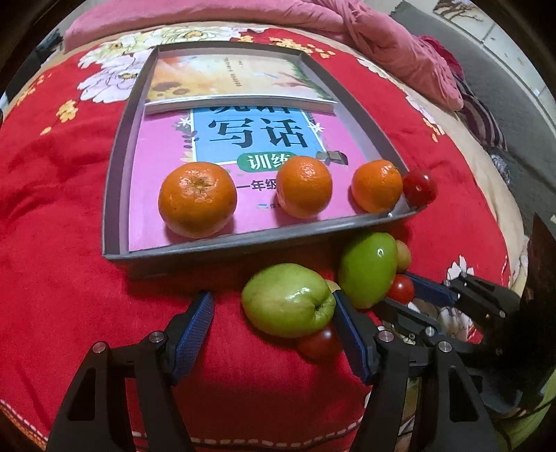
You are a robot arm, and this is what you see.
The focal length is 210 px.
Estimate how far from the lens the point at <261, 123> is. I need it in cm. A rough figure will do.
17 centimetres
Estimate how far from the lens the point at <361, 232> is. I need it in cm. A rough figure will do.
13 centimetres
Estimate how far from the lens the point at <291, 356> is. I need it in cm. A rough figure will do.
11 centimetres
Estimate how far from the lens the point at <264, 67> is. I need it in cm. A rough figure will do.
21 centimetres
